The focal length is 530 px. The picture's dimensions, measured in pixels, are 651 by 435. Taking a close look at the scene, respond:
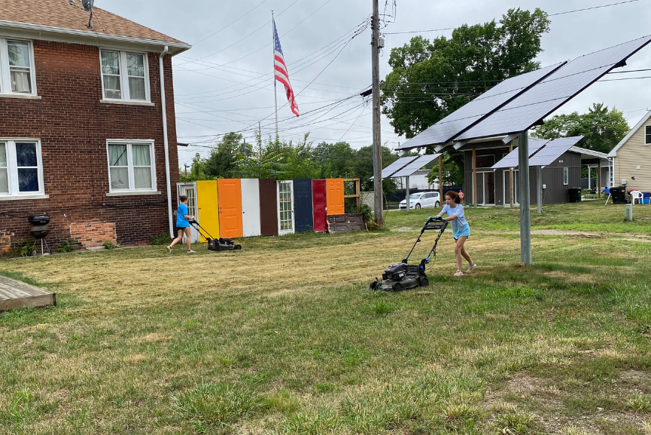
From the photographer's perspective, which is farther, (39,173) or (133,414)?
(39,173)

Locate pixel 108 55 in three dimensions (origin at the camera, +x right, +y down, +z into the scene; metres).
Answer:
(-7.34, -5.48, 17.54)

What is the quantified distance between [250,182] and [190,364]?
15037mm

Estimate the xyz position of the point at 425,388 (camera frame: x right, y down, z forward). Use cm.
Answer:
(80, 137, 424)

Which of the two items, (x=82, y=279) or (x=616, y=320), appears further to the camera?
(x=82, y=279)

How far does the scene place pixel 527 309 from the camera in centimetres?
683

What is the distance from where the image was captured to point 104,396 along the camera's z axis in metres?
4.32

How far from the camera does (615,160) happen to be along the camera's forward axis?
3925 centimetres

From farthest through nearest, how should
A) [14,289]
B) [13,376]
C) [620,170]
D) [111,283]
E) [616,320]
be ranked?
[620,170] > [111,283] > [14,289] > [616,320] > [13,376]

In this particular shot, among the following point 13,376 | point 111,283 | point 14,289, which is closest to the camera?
point 13,376

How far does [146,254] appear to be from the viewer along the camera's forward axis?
15.5m

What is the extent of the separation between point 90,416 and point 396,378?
2.46 m

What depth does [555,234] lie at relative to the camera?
59.0 feet

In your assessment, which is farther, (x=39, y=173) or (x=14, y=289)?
(x=39, y=173)

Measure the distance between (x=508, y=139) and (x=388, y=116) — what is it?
40.6 metres

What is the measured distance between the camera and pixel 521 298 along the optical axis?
24.4 ft

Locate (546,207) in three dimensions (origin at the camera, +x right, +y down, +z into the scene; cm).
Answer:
(1323, -59, 3187)

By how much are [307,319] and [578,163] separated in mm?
37297

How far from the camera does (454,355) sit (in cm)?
507

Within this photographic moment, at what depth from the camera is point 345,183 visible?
23462mm

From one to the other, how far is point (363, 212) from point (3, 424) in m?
19.2

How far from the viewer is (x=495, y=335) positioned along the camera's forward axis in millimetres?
5696

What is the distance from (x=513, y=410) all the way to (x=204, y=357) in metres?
2.93
